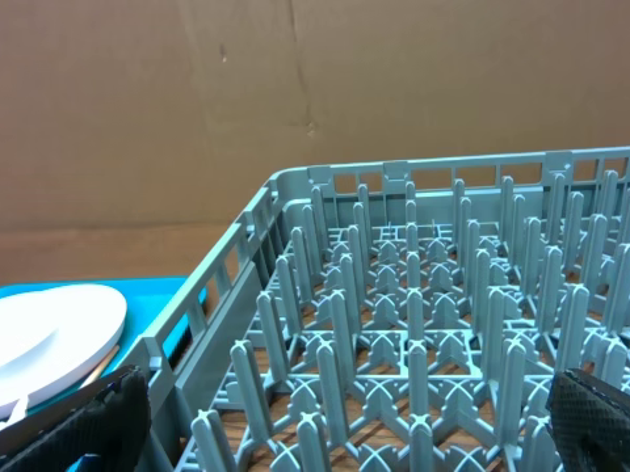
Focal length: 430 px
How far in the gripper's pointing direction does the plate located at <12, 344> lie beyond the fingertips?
8.1 inches
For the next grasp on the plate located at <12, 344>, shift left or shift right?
left
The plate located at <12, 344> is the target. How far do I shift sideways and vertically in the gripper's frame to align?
left by 11.0 inches; down by 6.1 inches
